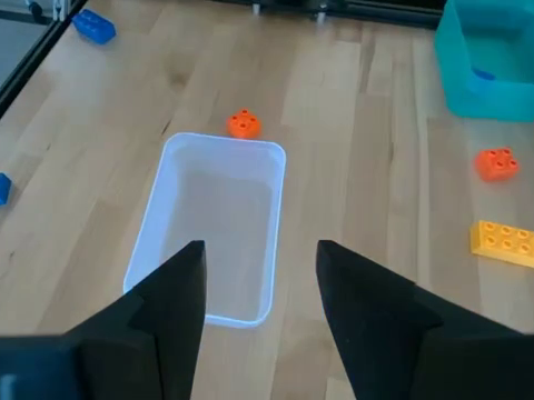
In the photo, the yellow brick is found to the right of the gripper.
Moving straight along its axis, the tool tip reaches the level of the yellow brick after 23.4 cm.
